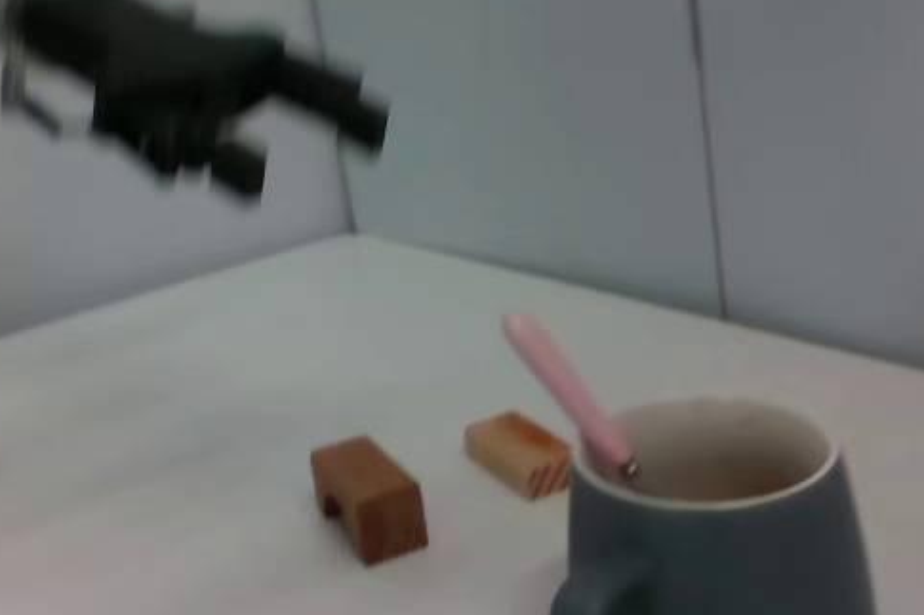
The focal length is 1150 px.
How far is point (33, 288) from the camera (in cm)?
91.9
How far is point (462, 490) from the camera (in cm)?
53.5
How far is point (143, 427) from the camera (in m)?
0.668
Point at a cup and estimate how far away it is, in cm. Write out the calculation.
Position in the image: (738, 522)
Endpoints: (570, 508), (854, 508)
Size in pixels = 854 - 570 = 284 px
Physical size ≈ 8.0 cm
Distance from the camera = focal length × physical size / size in pixels = 1150 × 8.0 / 284 = 32.4 cm
